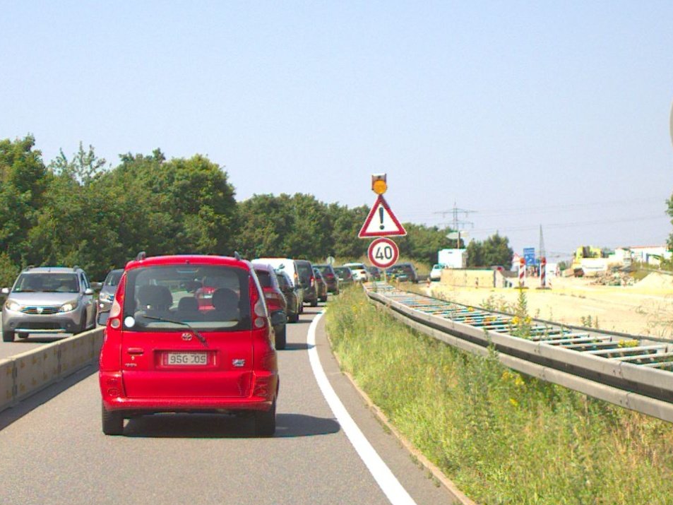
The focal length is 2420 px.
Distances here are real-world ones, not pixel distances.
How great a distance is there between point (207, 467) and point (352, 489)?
1944 millimetres

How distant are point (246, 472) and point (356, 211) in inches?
1597

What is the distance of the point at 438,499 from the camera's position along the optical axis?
1621 centimetres

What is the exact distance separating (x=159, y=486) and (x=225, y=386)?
14.5ft

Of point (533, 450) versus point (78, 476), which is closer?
point (533, 450)

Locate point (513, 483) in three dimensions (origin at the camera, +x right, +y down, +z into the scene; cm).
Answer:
(115, 149, 1581)

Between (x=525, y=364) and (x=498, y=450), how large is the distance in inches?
168

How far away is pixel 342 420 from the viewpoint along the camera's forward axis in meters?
24.6

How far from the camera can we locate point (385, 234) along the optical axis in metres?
58.8

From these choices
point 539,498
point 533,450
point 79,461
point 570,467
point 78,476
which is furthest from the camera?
point 79,461

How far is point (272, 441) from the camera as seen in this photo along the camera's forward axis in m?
21.5

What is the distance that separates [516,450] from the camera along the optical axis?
16.7 meters

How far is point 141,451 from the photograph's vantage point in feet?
65.8

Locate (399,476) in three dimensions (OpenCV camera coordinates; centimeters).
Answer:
(47, 165, 1797)

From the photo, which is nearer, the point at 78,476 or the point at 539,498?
the point at 539,498

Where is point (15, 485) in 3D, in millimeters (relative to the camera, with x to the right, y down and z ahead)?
(-2263, 1632, 16981)

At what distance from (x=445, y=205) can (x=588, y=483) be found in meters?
45.1

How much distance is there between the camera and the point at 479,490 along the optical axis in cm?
1609

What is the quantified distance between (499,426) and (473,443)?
61.9 inches

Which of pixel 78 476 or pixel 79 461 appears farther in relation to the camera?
pixel 79 461

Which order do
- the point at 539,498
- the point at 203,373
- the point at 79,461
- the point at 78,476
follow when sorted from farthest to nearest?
1. the point at 203,373
2. the point at 79,461
3. the point at 78,476
4. the point at 539,498

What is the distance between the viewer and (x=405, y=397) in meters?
25.4

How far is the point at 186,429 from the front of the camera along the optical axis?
22828mm
